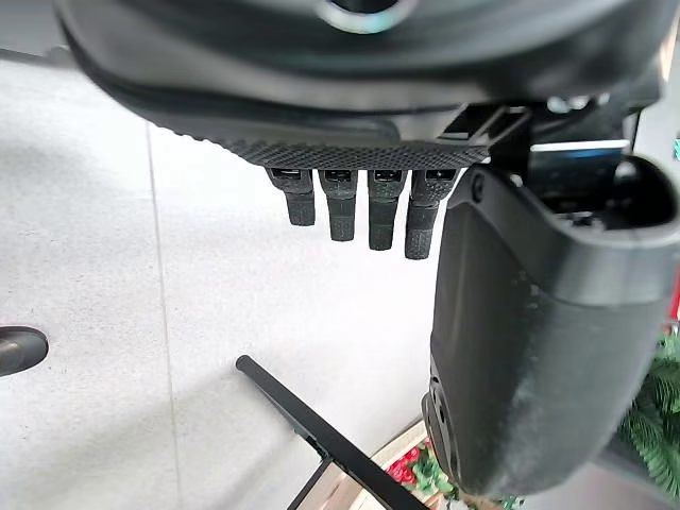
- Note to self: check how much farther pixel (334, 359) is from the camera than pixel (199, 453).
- 22 centimeters.
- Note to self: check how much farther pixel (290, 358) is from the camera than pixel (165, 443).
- 16 centimeters.
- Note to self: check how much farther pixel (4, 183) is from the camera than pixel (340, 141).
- 31 centimeters.
